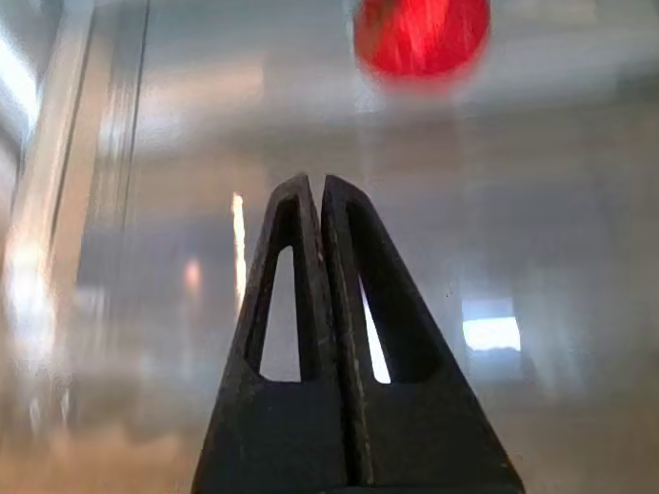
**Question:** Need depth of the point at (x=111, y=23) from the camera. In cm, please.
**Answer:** 45.3

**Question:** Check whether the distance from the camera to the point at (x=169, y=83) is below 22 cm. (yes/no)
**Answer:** no

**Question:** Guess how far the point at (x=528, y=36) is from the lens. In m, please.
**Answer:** 0.445

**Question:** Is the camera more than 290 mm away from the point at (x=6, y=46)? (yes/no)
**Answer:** yes

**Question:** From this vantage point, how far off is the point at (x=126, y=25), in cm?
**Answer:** 45.9

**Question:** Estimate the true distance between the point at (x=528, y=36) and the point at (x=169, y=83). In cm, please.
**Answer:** 26.5

